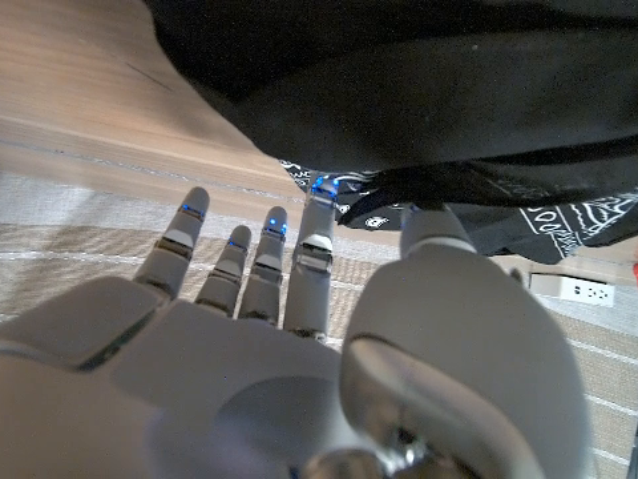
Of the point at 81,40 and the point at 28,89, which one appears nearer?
the point at 81,40

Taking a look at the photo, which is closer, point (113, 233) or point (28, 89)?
point (28, 89)

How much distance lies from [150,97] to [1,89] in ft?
0.33

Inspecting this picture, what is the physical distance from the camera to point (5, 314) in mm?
477

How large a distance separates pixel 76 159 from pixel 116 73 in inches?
9.51

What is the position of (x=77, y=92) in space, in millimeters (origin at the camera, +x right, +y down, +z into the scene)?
(-133, -74, 155)

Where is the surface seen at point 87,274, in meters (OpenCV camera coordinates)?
(-0.428, 0.060, 0.510)

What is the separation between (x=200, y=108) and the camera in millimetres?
156

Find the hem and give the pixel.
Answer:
(378, 206)

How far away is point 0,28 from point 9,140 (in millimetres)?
236

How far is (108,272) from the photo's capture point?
0.52 meters

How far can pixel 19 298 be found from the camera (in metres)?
0.48

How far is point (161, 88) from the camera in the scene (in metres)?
0.14

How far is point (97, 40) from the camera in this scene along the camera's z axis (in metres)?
0.11

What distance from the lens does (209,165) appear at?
25.9 cm

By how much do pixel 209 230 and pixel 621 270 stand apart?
68.9 cm

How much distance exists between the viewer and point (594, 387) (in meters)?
0.75

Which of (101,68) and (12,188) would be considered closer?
(101,68)
